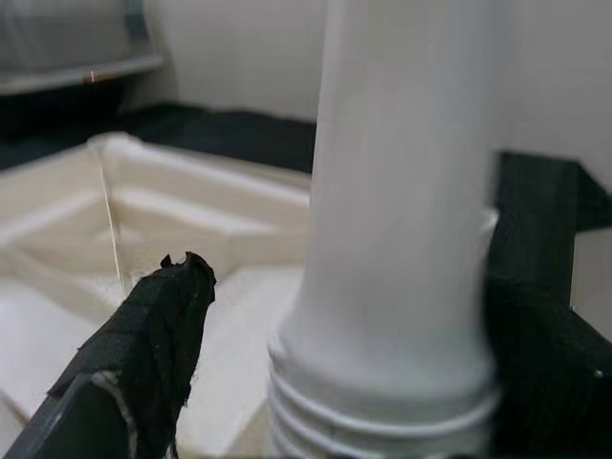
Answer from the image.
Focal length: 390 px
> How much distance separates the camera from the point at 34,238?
It's about 34.8 centimetres away.
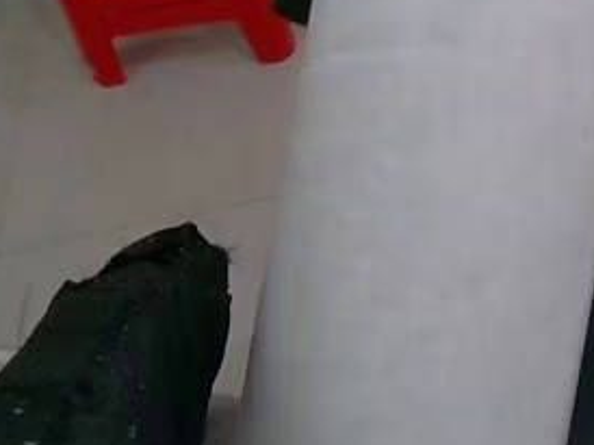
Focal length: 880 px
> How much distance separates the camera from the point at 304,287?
It's about 9.0 centimetres away.
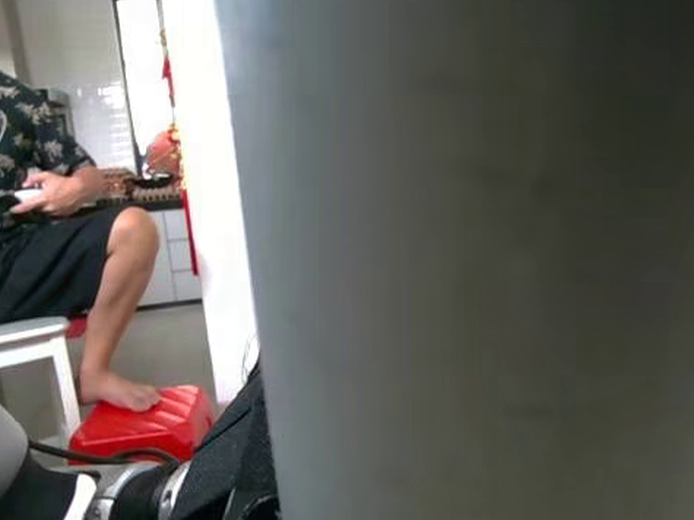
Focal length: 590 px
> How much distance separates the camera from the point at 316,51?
It's about 4.2 centimetres away.
